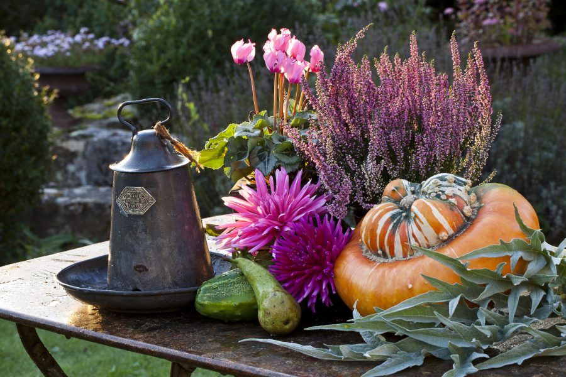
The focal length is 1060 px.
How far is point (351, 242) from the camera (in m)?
1.495
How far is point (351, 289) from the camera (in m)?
1.433
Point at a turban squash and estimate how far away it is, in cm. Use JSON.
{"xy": [428, 228], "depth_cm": 139.6}
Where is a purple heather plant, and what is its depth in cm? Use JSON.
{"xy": [394, 123], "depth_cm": 151.9}
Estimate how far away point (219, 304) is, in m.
1.456
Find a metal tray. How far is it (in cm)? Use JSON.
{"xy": [123, 301], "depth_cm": 148.1}
